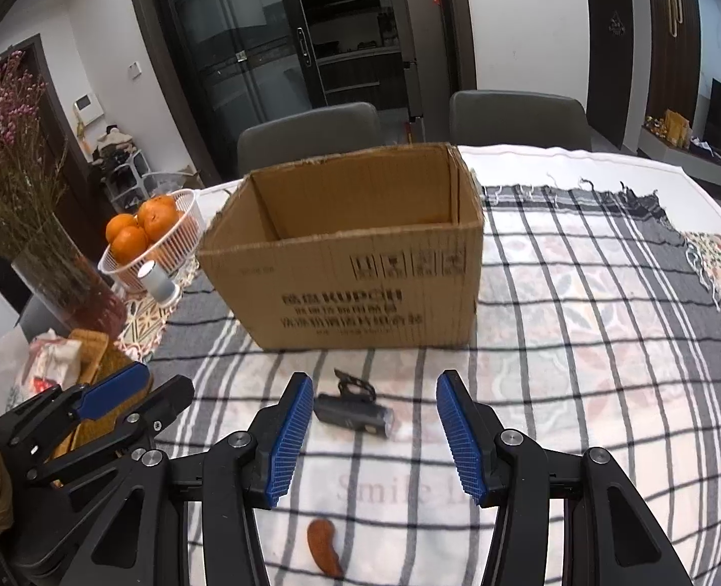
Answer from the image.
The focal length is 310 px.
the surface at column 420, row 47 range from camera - 115.9 cm
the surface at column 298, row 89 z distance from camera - 130.1 cm
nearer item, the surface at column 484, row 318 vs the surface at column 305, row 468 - The surface at column 305, row 468
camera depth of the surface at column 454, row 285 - 22.6 cm
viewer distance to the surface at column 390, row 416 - 24.3 cm
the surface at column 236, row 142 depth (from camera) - 155.0 cm
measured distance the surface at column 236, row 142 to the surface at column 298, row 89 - 50.0 cm
